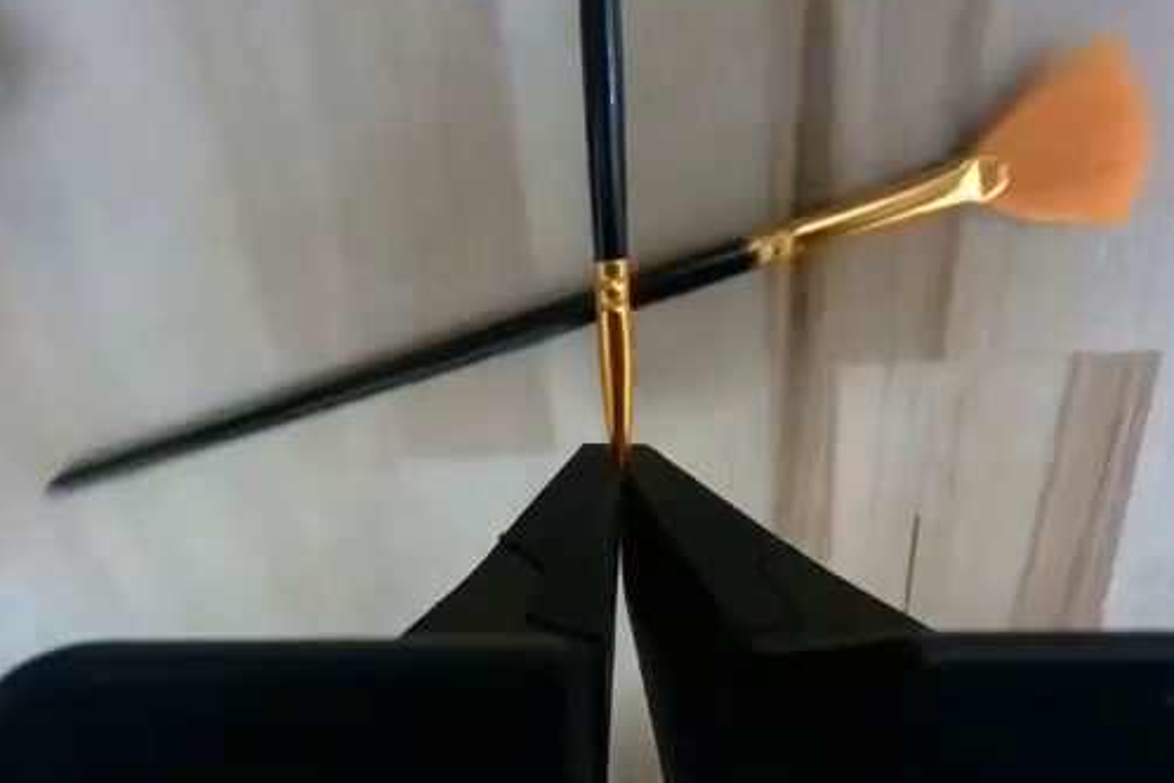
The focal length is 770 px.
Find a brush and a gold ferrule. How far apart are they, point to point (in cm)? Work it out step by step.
Brush: pixel (1052, 168), depth ≈ 9.6 cm
Gold ferrule: pixel (965, 182), depth ≈ 9.7 cm
Offset across the image ≈ 1.0 cm
Depth offset = 9.7 - 9.6 = 0.1 cm
Total distance = √(offset across the image² + depth offset²) = √(1.0² + 0.1²) = 1.0 cm
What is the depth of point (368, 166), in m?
0.11
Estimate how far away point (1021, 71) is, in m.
0.09
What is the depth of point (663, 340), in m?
0.11
